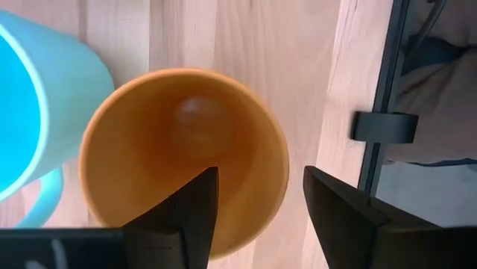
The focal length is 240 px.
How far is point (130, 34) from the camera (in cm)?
17.1
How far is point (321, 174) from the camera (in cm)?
9.6
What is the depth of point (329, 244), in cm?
8.3
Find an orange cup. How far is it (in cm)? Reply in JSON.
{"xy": [182, 149], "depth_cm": 18.0}
